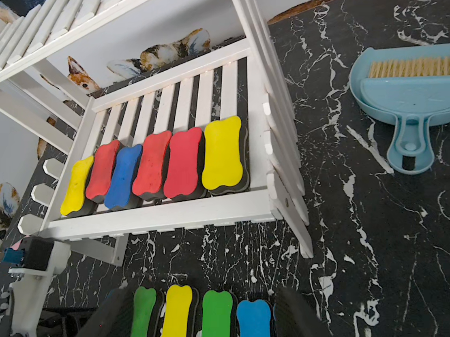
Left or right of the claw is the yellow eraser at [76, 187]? left
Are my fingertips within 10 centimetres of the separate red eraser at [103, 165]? no
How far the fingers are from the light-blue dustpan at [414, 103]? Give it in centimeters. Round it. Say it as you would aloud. thirty-four centimetres
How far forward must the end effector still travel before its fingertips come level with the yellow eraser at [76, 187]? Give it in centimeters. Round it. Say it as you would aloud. twenty-one centimetres
